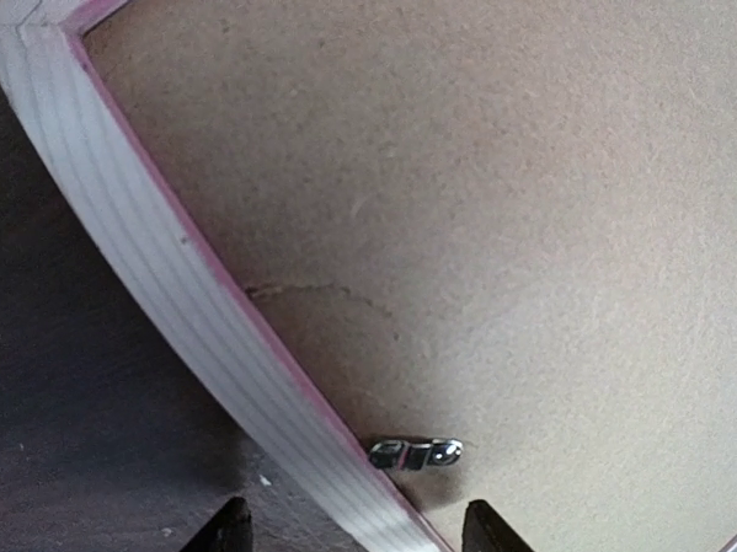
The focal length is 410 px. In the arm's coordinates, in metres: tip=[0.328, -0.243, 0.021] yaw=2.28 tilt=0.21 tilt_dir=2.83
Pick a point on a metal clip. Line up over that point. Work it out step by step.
Metal clip: pixel (390, 454)
Spot straight below the gripper: (350, 492)
Offset right in the image: about 0.010 m
Offset up in the image: about 0.014 m
Image right, in the arm's axes = (cos(yaw), sin(yaw)) = (cos(2.28), sin(2.28)) = (-0.651, 0.759)
Image up, in the arm's axes = (-sin(yaw), cos(yaw)) = (-0.759, -0.651)
Move = offset right * image right + offset up * image up = 0.010 * (-0.651, 0.759) + 0.014 * (-0.759, -0.651) = (-0.017, -0.002) m
Goal = tip + move = (0.328, -0.243) + (-0.017, -0.002) = (0.311, -0.245) m
Distance to move = sqrt((-0.017)^2 + (-0.002)^2) = 0.017 m
Lined up to begin with (within 0.02 m)? 0.017 < 0.02, so yes
